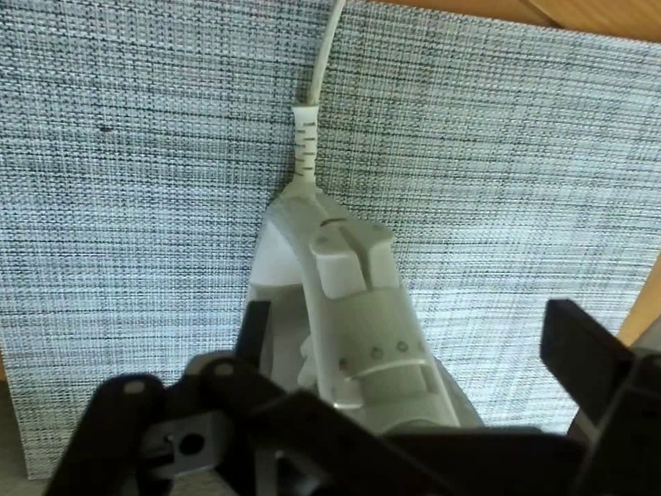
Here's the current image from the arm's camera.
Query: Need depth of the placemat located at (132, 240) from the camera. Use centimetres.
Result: approx. 28.0 centimetres
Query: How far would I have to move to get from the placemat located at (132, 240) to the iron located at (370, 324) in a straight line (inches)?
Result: approx. 7.0 inches
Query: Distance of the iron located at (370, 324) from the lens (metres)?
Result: approx. 0.153 metres
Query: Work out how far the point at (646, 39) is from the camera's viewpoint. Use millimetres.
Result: approx. 291 millimetres
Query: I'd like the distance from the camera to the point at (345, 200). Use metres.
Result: approx. 0.293 metres
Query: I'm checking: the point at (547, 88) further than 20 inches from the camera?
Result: no
